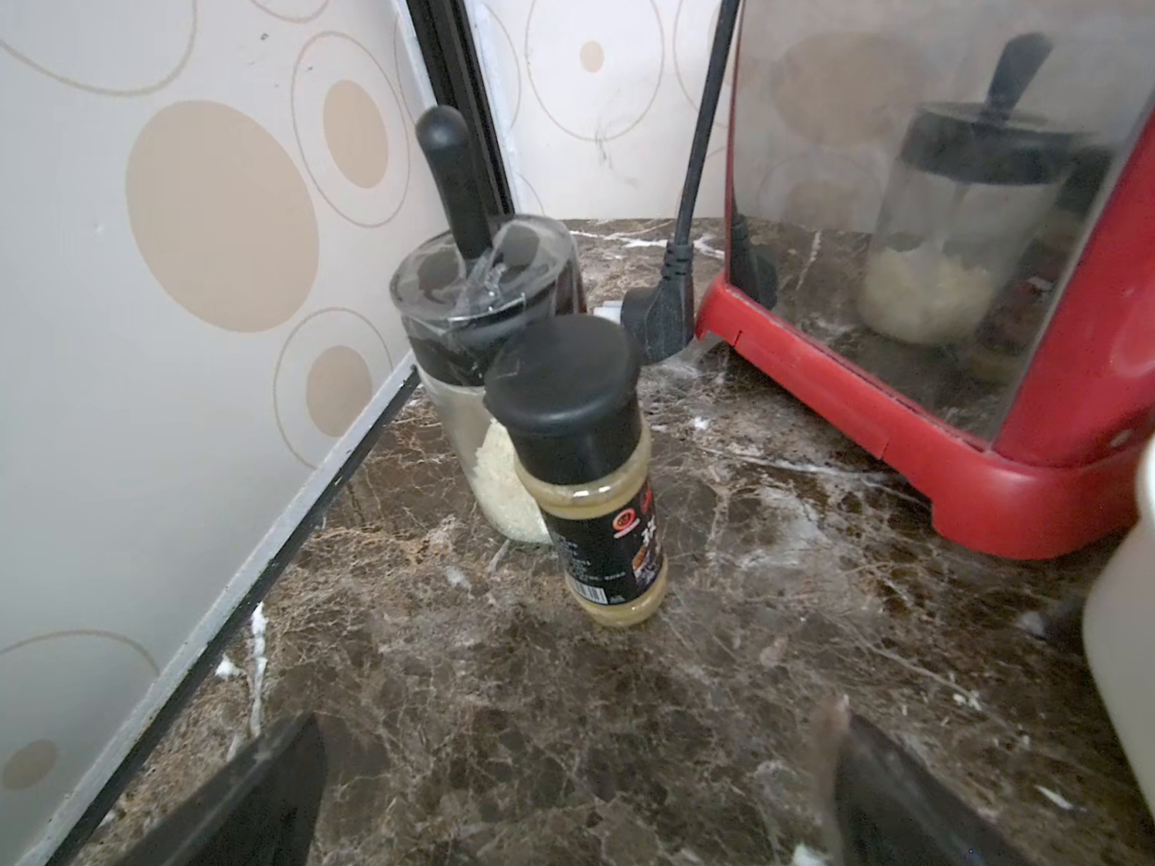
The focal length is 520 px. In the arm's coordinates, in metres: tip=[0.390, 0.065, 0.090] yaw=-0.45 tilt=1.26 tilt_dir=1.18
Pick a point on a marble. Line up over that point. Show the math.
Marble: pixel (567, 763)
Spot straight below the gripper: (615, 838)
Offset right in the image ≈ -0.015 m
Offset up in the image ≈ 0.019 m
Image right, in the arm's axes = (cos(yaw), sin(yaw)) = (cos(-0.45), sin(-0.45)) = (0.900, -0.435)
Image up, in the arm's axes = (-sin(yaw), cos(yaw)) = (0.435, 0.900)
Move = offset right × image right + offset up × image up = -0.015 × (0.900, -0.435) + 0.019 × (0.435, 0.900) = (-0.005, 0.024) m
New position = tip + move = (0.390, 0.065) + (-0.005, 0.024) = (0.385, 0.089) m
Length of the move = √((-0.005)² + 0.024²) = 0.025 m
Lined up to begin with (within 0.02 m)? 0.025 ≥ 0.02, so no
